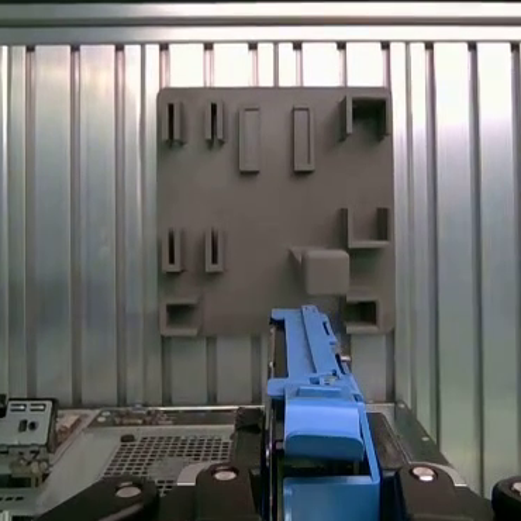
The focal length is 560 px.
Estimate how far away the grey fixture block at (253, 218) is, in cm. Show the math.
Real size: about 20.0 cm
Opposite edges: (157, 218), (392, 218)
Apparent size = 392 - 157 = 235 px
Depth = focal length * real size / apparent size = 560 * 20.0 / 235 = 47.7 cm
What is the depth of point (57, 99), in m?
0.491
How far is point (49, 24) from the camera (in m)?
0.493
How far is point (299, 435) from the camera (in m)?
0.118
